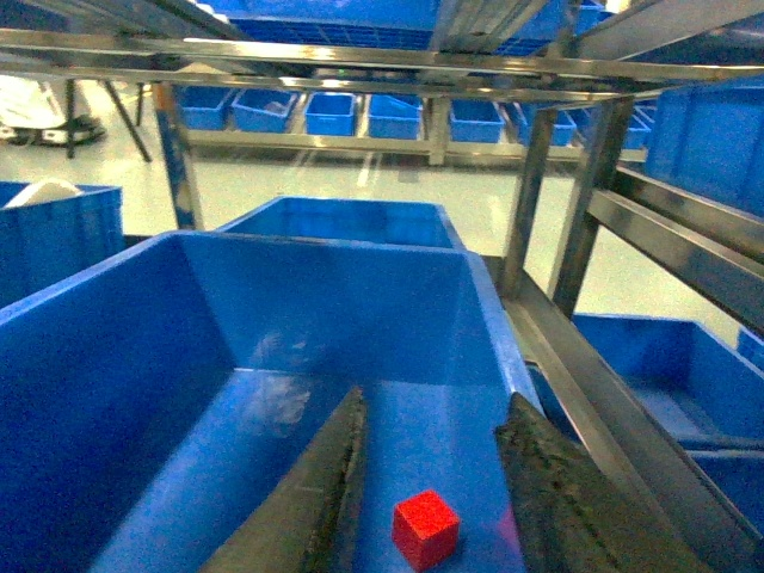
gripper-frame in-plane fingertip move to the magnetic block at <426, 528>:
Right 1.3 cm, down 24.3 cm.
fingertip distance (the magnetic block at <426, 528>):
27.9 cm.
